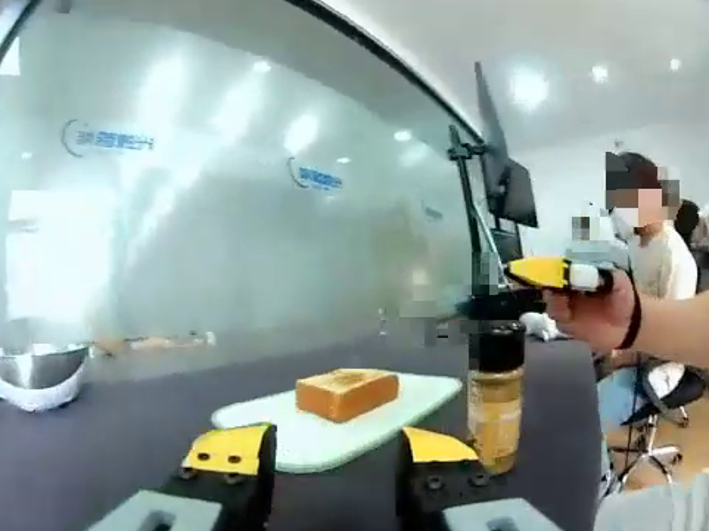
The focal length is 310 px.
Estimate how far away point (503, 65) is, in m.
1.51
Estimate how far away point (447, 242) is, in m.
1.64
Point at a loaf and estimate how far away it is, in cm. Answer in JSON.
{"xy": [339, 396], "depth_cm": 30.4}
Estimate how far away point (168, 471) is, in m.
0.20
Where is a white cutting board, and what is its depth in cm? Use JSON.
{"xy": [313, 444], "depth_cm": 25.3}
